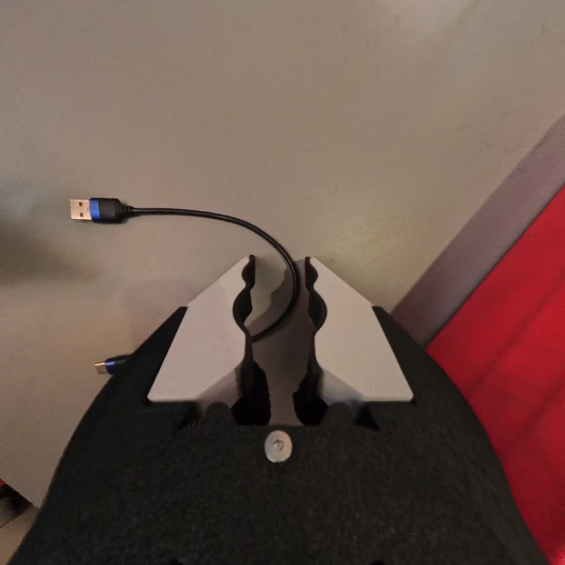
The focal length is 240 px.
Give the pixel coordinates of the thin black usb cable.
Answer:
(232, 218)

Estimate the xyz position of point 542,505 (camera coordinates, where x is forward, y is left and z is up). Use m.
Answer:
(0.064, -0.070, -0.060)

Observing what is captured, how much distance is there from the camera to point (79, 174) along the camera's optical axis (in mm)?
150

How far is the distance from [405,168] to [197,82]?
0.145 metres

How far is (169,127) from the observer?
0.151 metres

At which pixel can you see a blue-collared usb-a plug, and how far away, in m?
(91, 209), 0.146 m

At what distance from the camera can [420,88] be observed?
6.07 inches

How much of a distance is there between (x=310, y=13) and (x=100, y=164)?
0.538 ft

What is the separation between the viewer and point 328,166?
6.10 inches

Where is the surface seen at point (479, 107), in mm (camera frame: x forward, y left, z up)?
(155, -129, 115)

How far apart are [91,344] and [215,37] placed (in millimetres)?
212

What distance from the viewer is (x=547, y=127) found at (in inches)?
6.17

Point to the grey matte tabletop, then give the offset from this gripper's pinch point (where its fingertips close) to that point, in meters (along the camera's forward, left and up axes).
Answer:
(305, 107), offset (0.001, -0.016, 0.098)

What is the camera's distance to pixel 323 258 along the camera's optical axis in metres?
0.157

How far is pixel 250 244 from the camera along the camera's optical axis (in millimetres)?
155

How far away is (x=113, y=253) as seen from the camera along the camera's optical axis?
0.502 ft

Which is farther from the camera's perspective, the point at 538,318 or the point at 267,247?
the point at 267,247

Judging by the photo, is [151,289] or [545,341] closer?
[545,341]

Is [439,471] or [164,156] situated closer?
[439,471]

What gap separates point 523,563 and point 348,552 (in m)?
0.029
